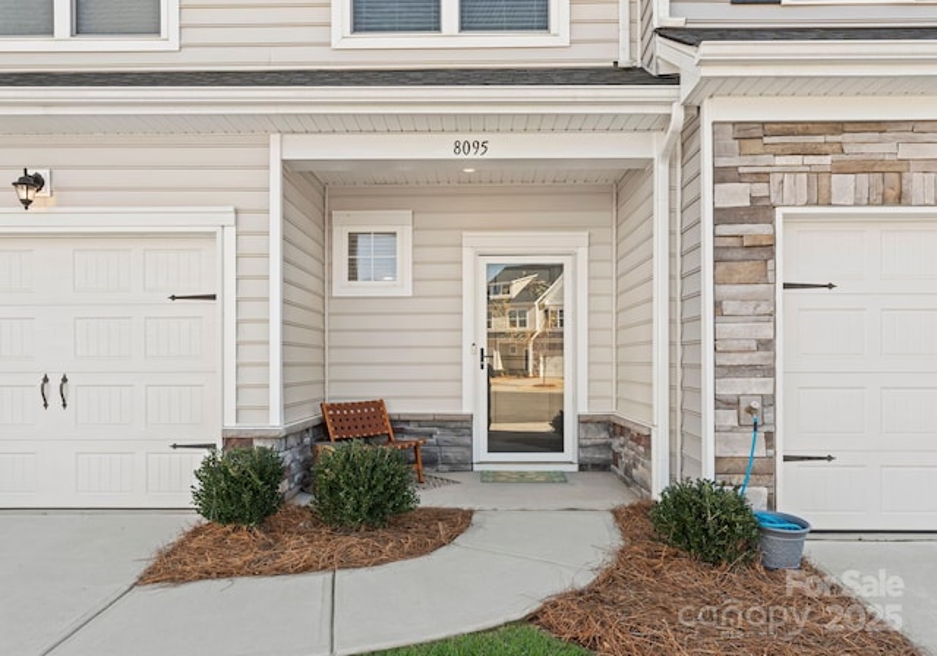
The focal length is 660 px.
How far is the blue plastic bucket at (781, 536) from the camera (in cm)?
352.3
